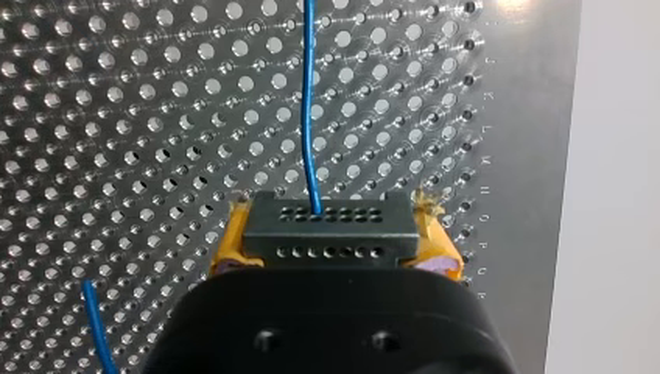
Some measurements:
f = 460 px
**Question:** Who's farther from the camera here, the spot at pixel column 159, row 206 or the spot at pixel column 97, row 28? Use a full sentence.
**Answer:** In terms of distance to the camera, between the spot at pixel column 159, row 206 and the spot at pixel column 97, row 28 the larger belongs to the spot at pixel column 159, row 206.

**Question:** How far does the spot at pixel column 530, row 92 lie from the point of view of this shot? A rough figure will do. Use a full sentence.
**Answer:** The camera is separated from the spot at pixel column 530, row 92 by 28 cm.

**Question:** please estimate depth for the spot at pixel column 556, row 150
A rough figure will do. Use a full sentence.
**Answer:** The spot at pixel column 556, row 150 sits 29 cm from the camera.

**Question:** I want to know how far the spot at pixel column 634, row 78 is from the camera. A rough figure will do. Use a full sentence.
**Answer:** The depth of the spot at pixel column 634, row 78 is 28 cm.

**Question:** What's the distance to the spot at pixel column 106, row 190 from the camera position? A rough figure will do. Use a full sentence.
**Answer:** The camera depth at the spot at pixel column 106, row 190 is 31 cm.

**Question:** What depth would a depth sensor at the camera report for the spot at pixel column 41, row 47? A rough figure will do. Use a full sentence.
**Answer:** In this image, the depth of the spot at pixel column 41, row 47 is roughly 28 cm.

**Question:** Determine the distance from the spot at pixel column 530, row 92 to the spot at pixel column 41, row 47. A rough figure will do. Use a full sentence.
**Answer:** The estimated distance from the spot at pixel column 41, row 47 to the spot at pixel column 530, row 92 is 29 cm.

